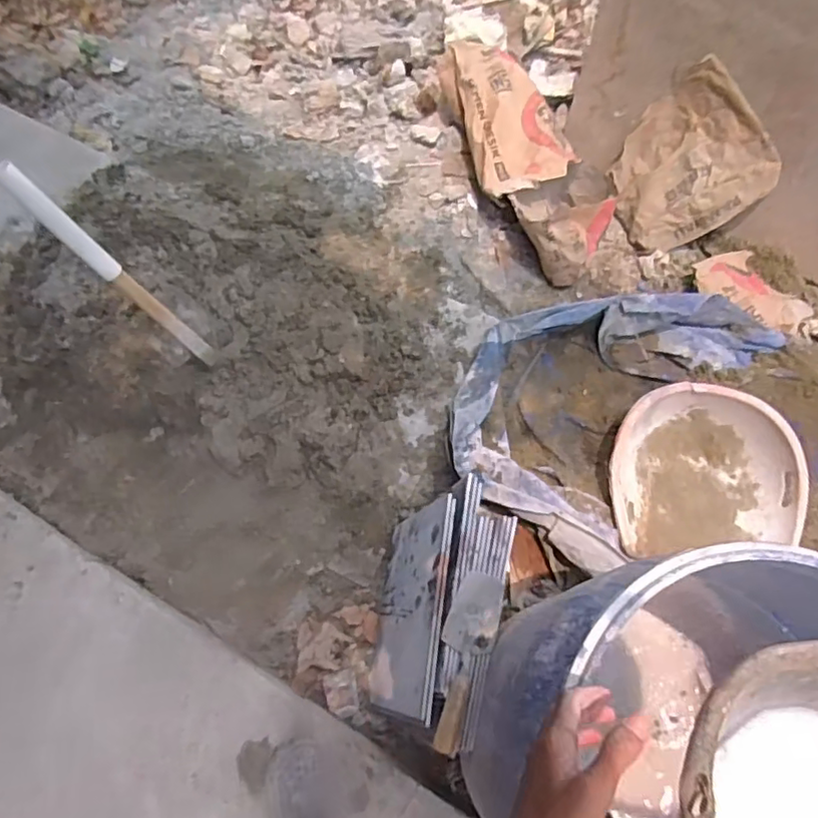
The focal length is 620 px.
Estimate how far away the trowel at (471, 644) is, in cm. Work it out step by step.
Opposite edges: (489, 574), (434, 749)
Physical size ≈ 31.0 cm
Size in pixels = √((489 − 434)² + (749 − 574)²) = 183 px
Depth = focal length × physical size ÷ size in pixels = 620 × 31.0 ÷ 183 = 105.0 cm
